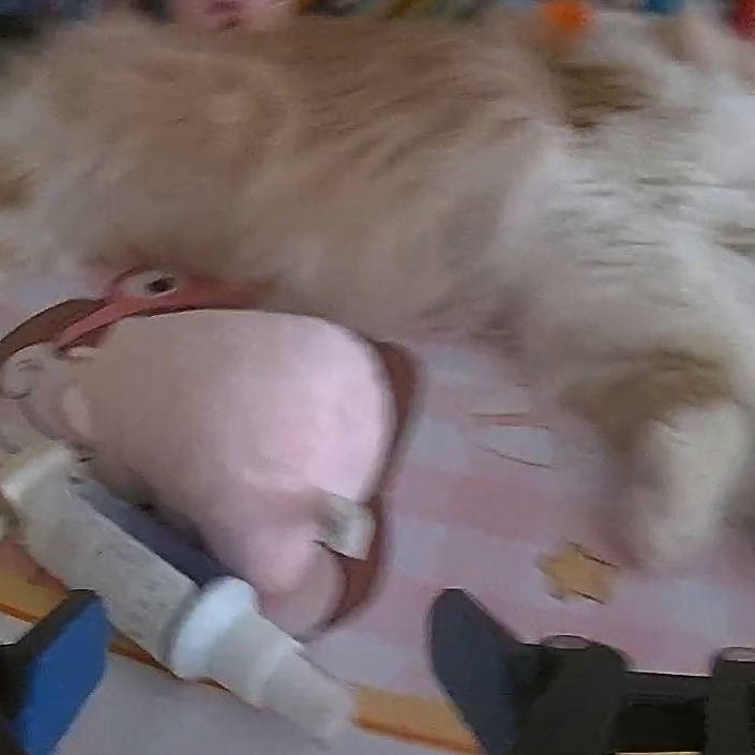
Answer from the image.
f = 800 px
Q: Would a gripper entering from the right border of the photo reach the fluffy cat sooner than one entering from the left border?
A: Yes
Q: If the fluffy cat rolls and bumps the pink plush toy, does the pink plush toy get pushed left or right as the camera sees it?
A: Left
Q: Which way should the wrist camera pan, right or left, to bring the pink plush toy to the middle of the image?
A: Left
